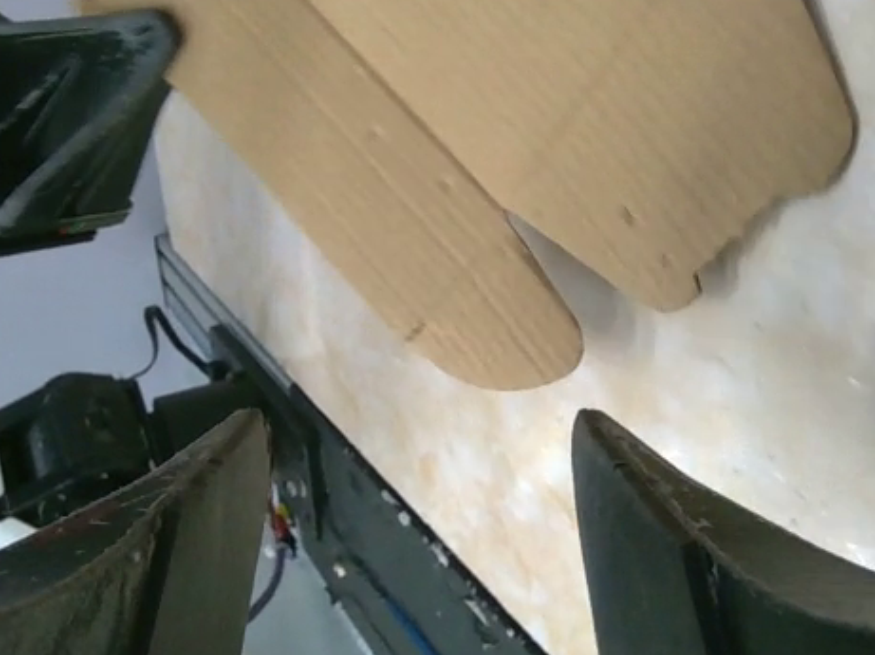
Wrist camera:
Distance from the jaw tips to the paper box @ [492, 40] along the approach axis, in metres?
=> 0.090 m
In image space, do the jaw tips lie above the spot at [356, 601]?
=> yes
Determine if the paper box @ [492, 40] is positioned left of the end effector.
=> no
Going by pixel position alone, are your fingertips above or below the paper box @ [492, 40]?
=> below
